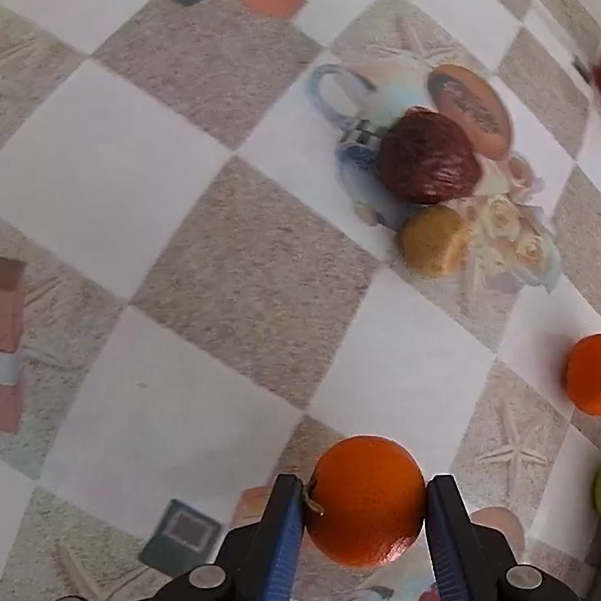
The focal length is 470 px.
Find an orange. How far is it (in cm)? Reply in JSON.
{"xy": [365, 500], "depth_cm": 11.6}
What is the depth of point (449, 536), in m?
0.096
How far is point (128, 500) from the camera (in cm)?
12.6
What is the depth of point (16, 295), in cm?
11.0
